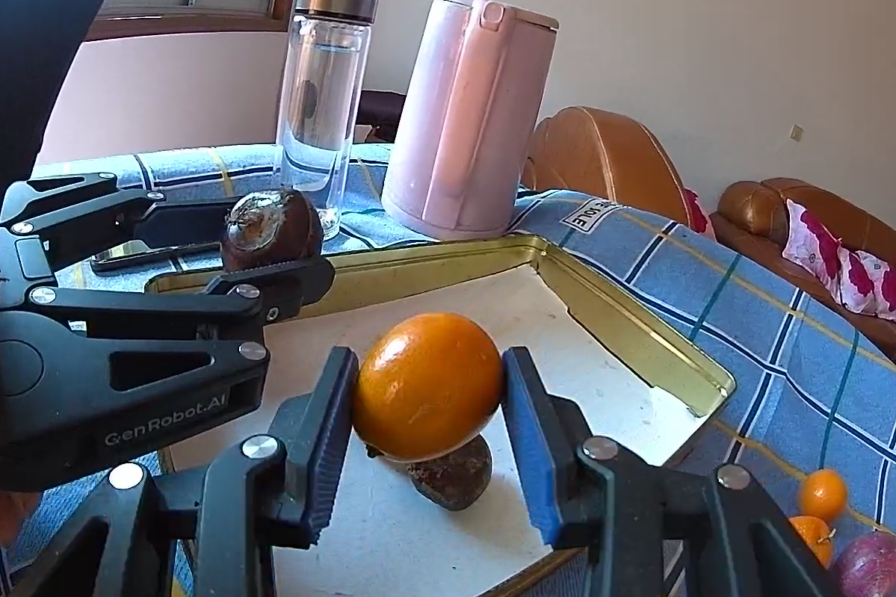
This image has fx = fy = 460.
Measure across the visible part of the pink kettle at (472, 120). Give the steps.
Actual size ≈ 12.3 cm
Endpoints: (404, 103), (530, 136)
Size in the image = √((530 - 404)² + (136 - 103)²) = 130 px
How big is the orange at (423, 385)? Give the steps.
Actual size ≈ 3.4 cm
Endpoints: (375, 344), (477, 432)
Size in the image = √((477 - 375)² + (432 - 344)²) = 135 px
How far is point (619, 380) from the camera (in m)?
0.277
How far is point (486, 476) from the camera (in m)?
0.176
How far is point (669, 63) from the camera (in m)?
2.106
